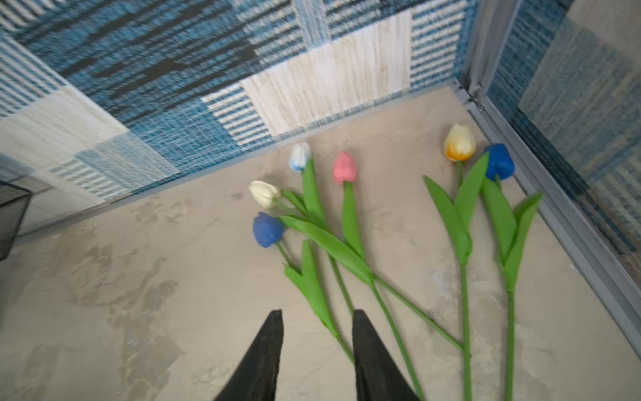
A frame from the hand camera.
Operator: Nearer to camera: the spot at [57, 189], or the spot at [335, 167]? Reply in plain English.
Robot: Pretty sure it's the spot at [335, 167].
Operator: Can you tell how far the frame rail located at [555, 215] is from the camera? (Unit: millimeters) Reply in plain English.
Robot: Maybe 264 mm.
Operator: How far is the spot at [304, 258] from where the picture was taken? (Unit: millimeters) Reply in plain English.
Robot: About 276 mm.
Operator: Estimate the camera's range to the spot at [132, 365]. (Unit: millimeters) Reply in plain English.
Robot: Somewhere near 303 mm.
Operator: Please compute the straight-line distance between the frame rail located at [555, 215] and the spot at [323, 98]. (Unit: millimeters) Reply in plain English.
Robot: 342 mm
